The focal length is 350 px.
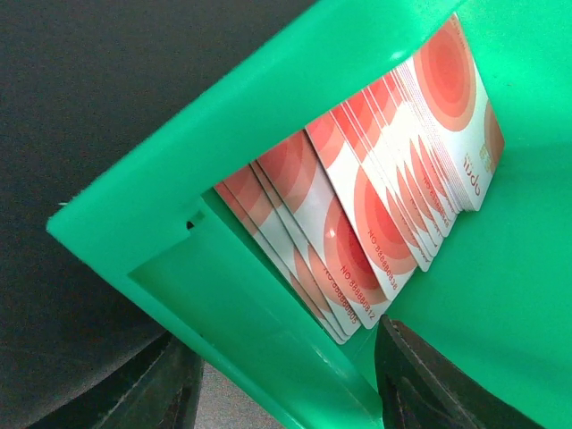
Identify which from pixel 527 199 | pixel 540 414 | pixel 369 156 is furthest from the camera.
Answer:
pixel 527 199

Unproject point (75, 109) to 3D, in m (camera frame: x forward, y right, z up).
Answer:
(0.087, -0.053, 0.027)

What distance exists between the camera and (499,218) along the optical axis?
0.16 m

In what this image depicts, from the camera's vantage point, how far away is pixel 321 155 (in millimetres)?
117

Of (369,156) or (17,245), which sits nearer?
(17,245)

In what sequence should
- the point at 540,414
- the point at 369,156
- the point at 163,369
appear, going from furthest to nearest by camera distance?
the point at 369,156
the point at 540,414
the point at 163,369

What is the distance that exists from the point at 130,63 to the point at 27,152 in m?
0.03

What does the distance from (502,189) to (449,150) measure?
4.0 centimetres

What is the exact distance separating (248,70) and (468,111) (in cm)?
14.7

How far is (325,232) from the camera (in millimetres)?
122

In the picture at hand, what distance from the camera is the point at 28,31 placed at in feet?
0.27

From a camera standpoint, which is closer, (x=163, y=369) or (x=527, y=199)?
(x=163, y=369)

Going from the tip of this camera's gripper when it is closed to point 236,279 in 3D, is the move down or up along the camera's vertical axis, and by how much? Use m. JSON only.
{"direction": "up", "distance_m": 0.021}

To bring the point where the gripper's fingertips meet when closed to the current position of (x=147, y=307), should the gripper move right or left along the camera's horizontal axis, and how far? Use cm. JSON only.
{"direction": "left", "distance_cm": 2.6}

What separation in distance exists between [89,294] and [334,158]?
0.08 metres

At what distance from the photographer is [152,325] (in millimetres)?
99

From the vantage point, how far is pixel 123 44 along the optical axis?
0.302ft

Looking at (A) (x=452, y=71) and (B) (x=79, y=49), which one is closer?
(B) (x=79, y=49)

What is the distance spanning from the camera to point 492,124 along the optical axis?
177 millimetres

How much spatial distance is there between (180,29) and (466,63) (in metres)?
0.13

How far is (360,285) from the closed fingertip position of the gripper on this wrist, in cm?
4.6

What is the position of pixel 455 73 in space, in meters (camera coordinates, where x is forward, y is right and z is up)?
(0.154, 0.075, 0.064)

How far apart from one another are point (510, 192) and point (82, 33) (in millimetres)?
179

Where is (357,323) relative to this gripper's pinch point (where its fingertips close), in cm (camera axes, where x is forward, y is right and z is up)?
(3.8, 2.7, -0.8)

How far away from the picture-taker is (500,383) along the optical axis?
0.356 ft

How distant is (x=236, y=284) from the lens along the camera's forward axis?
6.7cm

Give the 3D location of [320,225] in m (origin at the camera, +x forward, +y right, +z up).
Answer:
(0.121, 0.012, -0.003)
